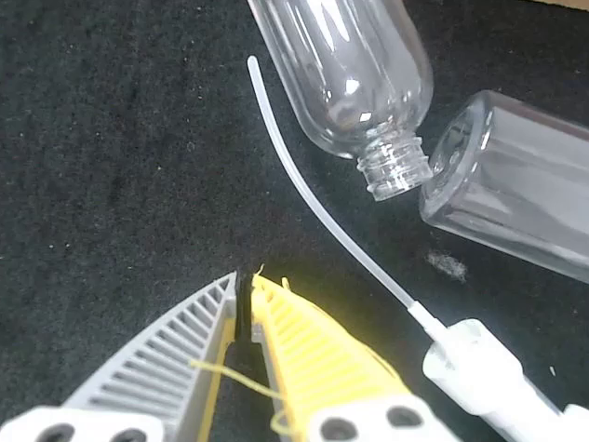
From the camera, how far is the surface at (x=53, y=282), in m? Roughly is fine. About 0.15 m from the camera.
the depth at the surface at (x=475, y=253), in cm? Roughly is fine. Close to 15 cm.
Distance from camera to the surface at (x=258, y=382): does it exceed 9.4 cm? Yep
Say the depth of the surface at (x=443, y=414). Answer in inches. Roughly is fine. Estimated at 6 in.
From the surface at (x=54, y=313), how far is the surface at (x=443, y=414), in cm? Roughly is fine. Roughly 14 cm in a straight line.
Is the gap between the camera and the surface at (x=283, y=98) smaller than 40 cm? Yep
